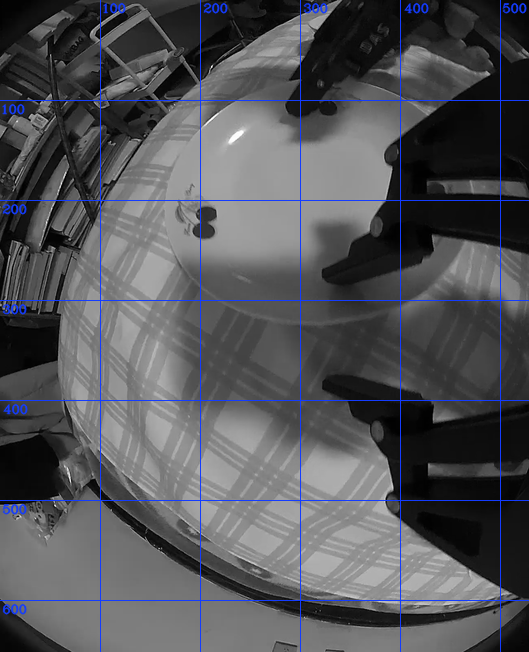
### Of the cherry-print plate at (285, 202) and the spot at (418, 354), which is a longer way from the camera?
the cherry-print plate at (285, 202)

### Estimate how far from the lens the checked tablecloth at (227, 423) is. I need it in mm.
143 mm

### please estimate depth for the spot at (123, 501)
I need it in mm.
223 mm

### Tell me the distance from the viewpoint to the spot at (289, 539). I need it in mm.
140 mm

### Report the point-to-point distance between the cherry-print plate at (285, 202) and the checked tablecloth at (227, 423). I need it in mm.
140 mm

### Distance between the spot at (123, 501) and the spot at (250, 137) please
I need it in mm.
408 mm

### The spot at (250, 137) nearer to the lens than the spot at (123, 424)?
yes

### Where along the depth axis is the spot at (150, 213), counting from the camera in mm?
170 mm

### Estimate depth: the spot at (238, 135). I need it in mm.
155 mm

